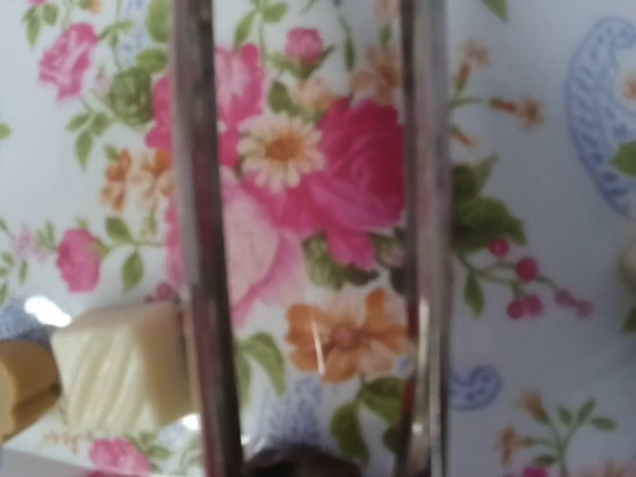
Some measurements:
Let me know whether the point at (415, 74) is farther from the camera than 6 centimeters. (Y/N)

Y.

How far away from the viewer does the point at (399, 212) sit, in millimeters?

98 millimeters.

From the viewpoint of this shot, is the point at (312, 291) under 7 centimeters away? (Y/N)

N.

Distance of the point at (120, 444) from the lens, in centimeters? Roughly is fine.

12 centimeters.

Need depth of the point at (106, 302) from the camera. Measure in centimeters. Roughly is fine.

11 centimeters.

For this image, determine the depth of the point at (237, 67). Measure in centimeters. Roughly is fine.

10 centimeters.

